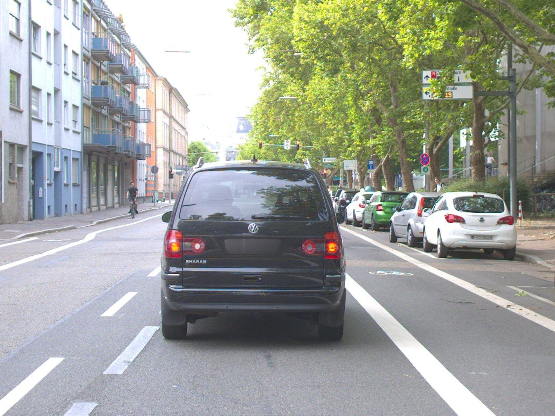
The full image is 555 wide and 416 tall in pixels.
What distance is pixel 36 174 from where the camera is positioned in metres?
49.5

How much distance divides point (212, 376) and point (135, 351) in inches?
52.6

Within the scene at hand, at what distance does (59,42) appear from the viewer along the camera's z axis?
2172 inches

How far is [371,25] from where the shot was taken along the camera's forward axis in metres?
43.2

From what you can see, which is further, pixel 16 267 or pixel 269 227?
pixel 16 267

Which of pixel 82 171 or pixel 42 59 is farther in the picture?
pixel 82 171

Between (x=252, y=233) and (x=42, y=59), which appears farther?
(x=42, y=59)

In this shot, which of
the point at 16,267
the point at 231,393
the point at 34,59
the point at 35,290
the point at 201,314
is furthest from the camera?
the point at 34,59

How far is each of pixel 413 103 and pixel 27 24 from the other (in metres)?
22.6

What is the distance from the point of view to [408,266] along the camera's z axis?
22697mm

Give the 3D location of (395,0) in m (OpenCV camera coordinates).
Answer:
(3.62, -6.32, 36.53)

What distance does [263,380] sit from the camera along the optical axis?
30.4ft

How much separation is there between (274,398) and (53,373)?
2045 millimetres

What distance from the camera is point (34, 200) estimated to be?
162ft

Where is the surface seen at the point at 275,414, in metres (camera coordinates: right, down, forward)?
(-0.01, 1.34, 7.77)

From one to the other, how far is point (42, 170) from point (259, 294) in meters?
40.6

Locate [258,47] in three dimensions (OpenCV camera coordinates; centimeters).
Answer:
(-112, -939, 6998)

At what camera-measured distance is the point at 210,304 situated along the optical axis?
1024cm

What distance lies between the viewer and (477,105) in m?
48.2

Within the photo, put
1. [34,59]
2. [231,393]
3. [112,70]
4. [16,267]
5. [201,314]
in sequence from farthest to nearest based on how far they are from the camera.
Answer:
1. [112,70]
2. [34,59]
3. [16,267]
4. [201,314]
5. [231,393]

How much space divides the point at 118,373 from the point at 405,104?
2305 inches

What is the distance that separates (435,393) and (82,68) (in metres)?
53.9

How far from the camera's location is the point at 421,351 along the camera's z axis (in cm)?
1104
